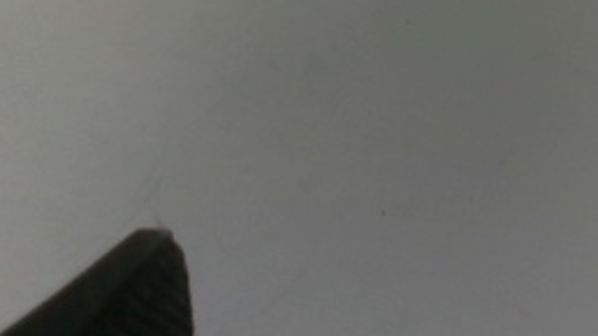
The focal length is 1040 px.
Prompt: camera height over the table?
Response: Roughly 36.0 centimetres.

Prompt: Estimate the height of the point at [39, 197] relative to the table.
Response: Roughly 0.0 centimetres.

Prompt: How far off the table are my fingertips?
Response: Roughly 26.1 centimetres.

